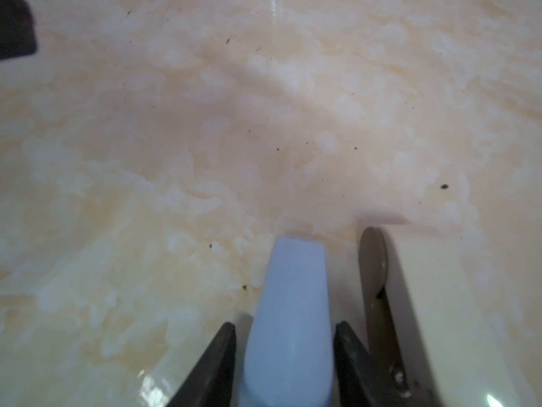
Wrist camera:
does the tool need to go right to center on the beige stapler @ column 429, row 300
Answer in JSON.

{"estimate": true}

